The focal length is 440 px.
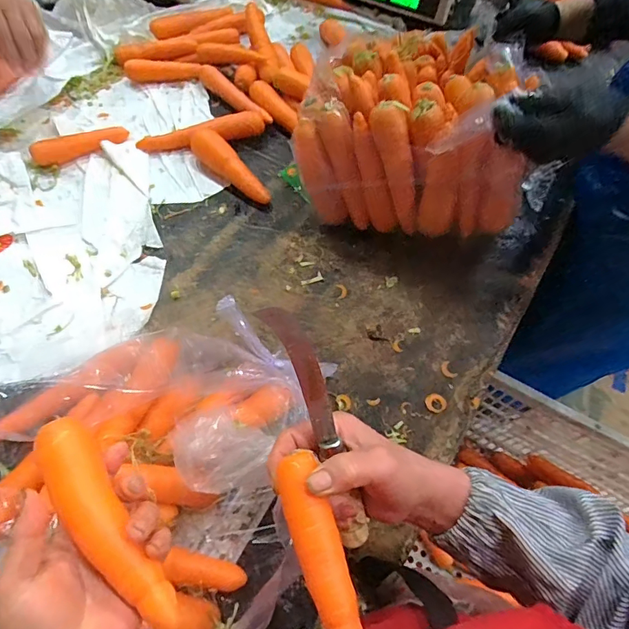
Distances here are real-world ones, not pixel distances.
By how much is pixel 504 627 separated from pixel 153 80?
2.939 feet

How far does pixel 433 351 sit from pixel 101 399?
39.5 centimetres

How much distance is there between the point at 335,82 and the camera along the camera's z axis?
0.529 m

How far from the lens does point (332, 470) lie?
0.920 ft

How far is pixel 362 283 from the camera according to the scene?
0.613 meters

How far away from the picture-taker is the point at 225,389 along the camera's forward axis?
0.494 m

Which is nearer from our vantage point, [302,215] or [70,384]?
[70,384]

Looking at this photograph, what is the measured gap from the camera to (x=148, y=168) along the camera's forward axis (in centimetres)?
69.2

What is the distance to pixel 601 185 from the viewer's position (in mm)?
651

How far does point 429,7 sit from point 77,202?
0.742 metres

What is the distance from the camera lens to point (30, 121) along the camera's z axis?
719mm

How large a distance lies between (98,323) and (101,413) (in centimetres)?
15.5

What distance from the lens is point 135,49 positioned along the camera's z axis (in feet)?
2.589

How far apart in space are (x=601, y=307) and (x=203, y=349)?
73.2 cm

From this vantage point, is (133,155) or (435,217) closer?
(435,217)

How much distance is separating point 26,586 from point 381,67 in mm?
644

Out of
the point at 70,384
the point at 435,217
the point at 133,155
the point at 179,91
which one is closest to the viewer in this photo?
the point at 70,384

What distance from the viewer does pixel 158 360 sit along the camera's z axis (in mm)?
457

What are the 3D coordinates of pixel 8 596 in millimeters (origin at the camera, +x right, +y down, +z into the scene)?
(-183, 169, 265)

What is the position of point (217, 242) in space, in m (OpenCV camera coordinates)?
(-0.141, -0.104, 0.639)

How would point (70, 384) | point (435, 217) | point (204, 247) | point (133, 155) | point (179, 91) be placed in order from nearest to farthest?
point (70, 384), point (435, 217), point (204, 247), point (133, 155), point (179, 91)

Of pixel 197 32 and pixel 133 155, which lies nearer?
pixel 133 155

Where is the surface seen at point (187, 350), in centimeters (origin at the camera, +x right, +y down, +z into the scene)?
(-12.9, 3.7, 44.9)
